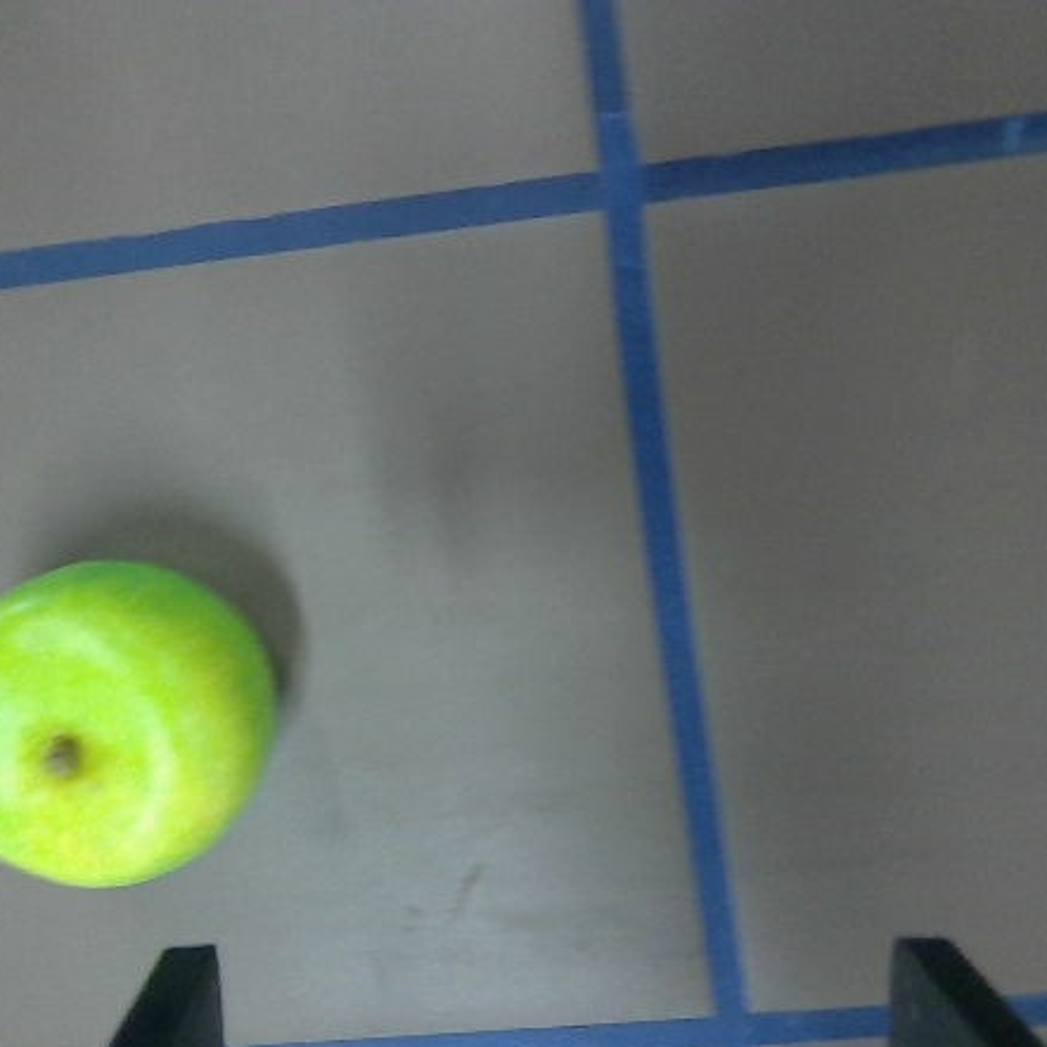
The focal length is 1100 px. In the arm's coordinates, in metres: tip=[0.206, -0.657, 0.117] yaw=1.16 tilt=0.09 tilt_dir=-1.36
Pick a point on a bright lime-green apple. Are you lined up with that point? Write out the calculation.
Bright lime-green apple: pixel (95, 728)
Where the gripper would land: (546, 726)
Gap right in the picture ≈ -0.105 m
Gap up in the picture ≈ 0.006 m
Picture right, in the arm's axes = (cos(yaw), sin(yaw)) = (cos(1.16), sin(1.16)) = (0.399, 0.917)
Picture up, in the arm's axes = (-sin(yaw), cos(yaw)) = (-0.917, 0.399)
Move = gap right × picture right + gap up × picture up = -0.105 × (0.399, 0.917) + 0.006 × (-0.917, 0.399) = (-0.047, -0.094) m
Goal = tip + move = (0.206, -0.657) + (-0.047, -0.094) = (0.159, -0.751) m
Distance to move = √((-0.047)² + (-0.094)²) = 0.105 m
Lined up (within 0.02 m)? 0.105 ≥ 0.02, so no
